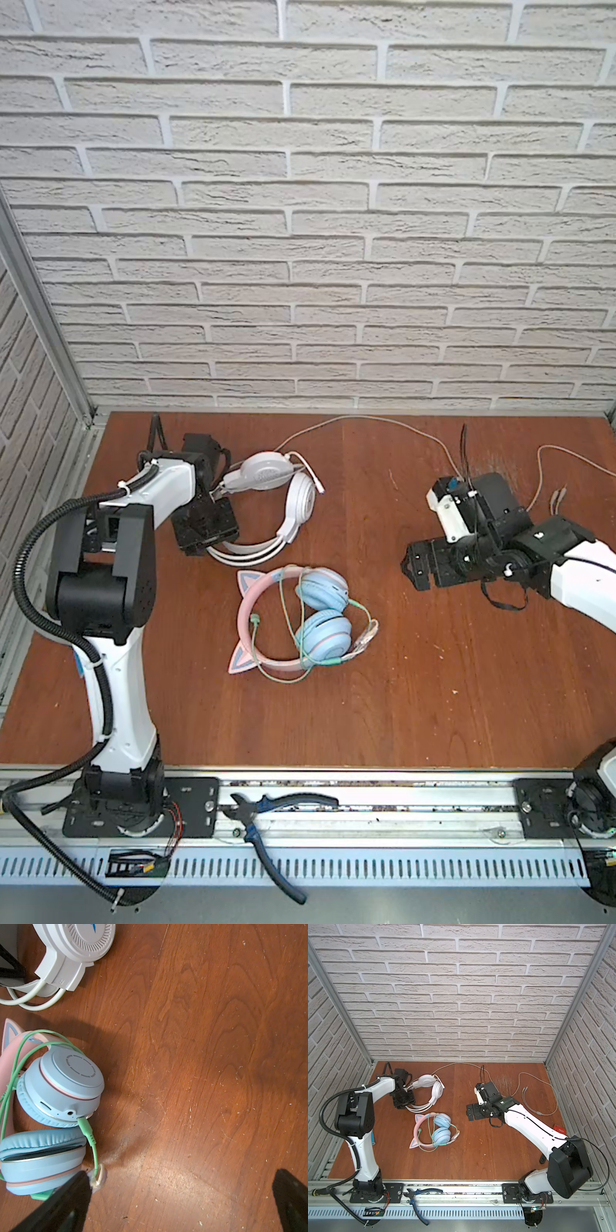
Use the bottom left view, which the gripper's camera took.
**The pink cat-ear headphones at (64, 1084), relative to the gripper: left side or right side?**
left

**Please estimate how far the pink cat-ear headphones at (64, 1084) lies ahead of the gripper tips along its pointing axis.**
0.099 m

